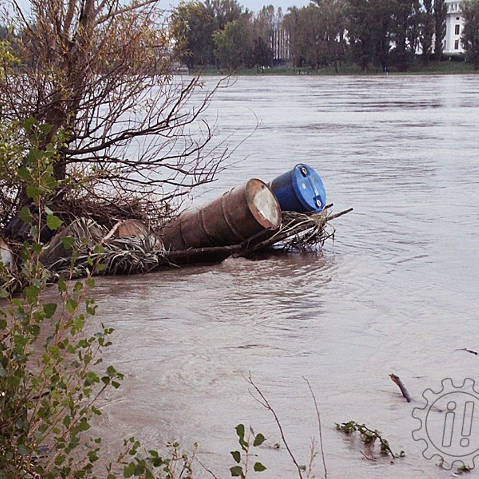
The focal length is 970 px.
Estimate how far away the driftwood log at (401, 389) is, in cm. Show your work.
Opposite edges: (391, 373), (411, 401)
Actual size ~ 22.6 cm
Size in pixels = sqrt((411 - 391)**2 + (401 - 373)**2) = 34 px
Depth = focal length * actual size / size in pixels = 970 * 22.6 / 34 = 644.8 cm
